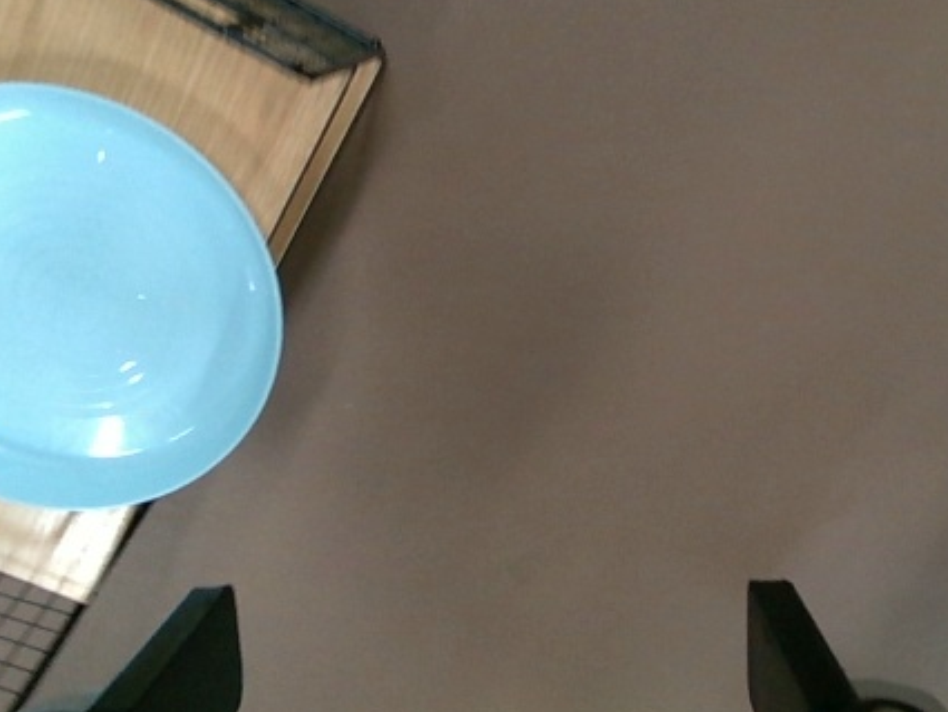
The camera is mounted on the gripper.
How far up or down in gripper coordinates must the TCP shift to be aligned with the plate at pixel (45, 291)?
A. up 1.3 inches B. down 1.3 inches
A
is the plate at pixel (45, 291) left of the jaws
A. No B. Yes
B
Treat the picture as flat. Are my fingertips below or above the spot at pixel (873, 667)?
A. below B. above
B
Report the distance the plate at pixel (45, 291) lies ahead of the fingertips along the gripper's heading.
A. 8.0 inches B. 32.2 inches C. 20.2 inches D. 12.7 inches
A
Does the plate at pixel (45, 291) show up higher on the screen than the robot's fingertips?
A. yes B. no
A
